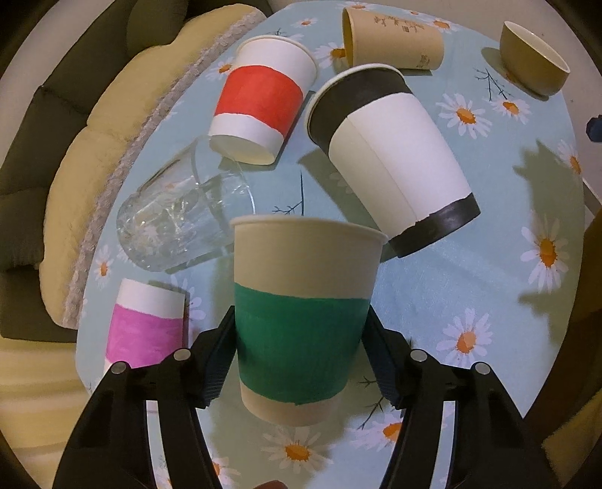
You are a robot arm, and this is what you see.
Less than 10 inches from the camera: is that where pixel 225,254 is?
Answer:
yes
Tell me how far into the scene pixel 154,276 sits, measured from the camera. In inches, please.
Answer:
7.2
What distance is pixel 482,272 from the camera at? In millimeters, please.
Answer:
119
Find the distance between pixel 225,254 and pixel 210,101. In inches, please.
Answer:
7.5
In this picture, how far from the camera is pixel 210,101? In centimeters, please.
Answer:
21.3
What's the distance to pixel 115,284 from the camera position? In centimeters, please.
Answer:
20.0
